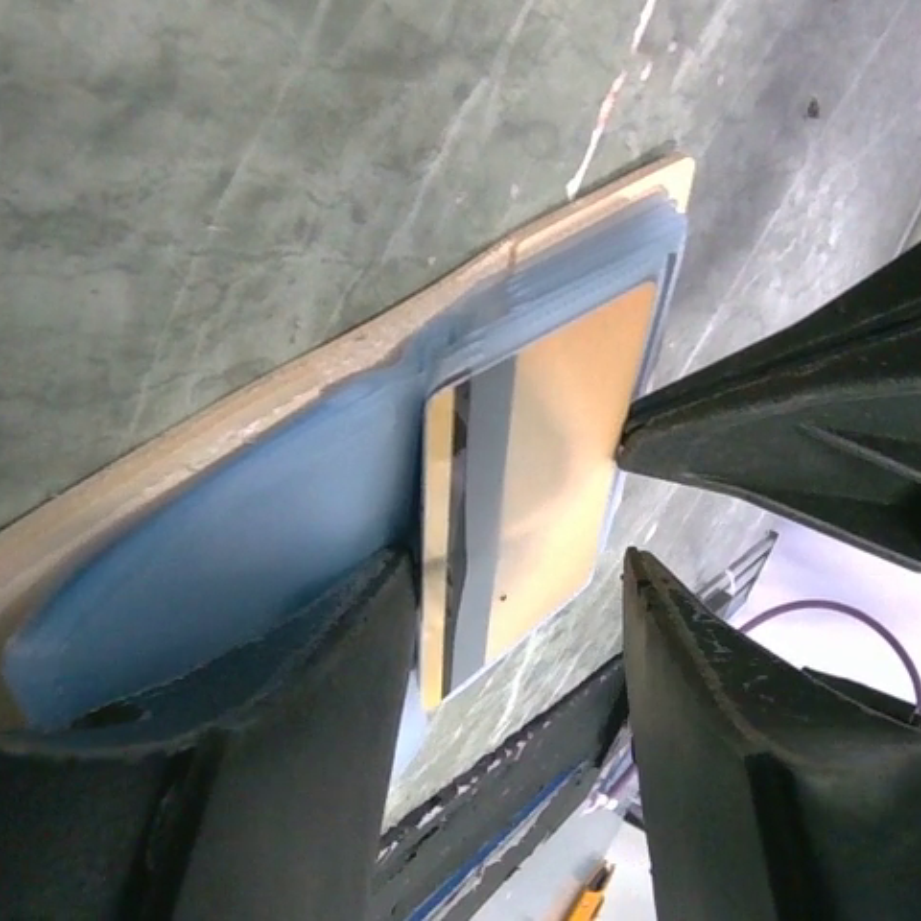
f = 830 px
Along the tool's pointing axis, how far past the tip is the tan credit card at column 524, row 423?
Approx. 17 mm.
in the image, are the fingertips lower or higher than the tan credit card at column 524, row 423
Lower.
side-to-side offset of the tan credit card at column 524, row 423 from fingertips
Right: 2 mm.
